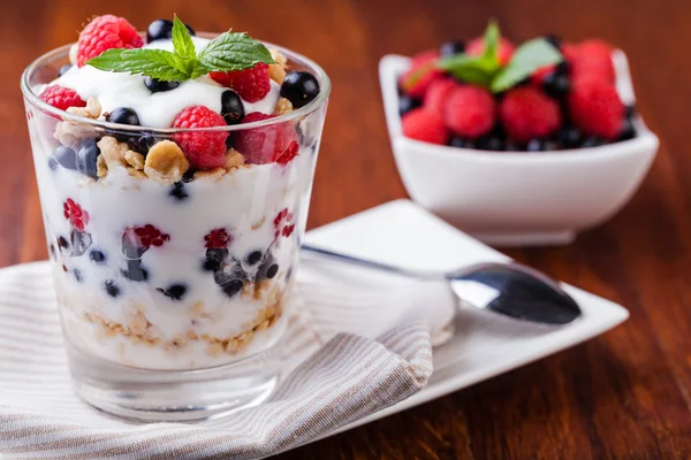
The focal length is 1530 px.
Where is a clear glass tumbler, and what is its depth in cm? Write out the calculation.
Pixel: (171, 254)
Opposite edges: (67, 47), (205, 416)
Size in the image = √((205 − 67)² + (416 − 47)²) = 394 px
Real size ≈ 10.5 cm
Depth = focal length × real size / size in the image = 1530 × 10.5 / 394 = 40.8 cm
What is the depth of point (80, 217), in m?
0.401
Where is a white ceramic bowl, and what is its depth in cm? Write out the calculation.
Pixel: (519, 177)
Opposite edges: (397, 166), (637, 186)
Size in the image = √((637 − 397)² + (186 − 166)²) = 241 px
Real size ≈ 8.6 cm
Depth = focal length × real size / size in the image = 1530 × 8.6 / 241 = 54.6 cm
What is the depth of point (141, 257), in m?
0.400
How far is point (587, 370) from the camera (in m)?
0.468
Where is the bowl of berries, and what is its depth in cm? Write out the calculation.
Pixel: (517, 136)
Opposite edges: (386, 113), (653, 156)
Size in the image = √((653 − 386)² + (156 − 113)²) = 270 px
Real size ≈ 9.9 cm
Depth = focal length × real size / size in the image = 1530 × 9.9 / 270 = 56.1 cm
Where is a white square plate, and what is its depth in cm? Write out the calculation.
Pixel: (473, 327)
Opposite edges: (338, 221), (547, 354)
Size in the image = √((547 − 338)² + (354 − 221)²) = 248 px
Real size ≈ 7.7 cm
Depth = focal length × real size / size in the image = 1530 × 7.7 / 248 = 47.5 cm
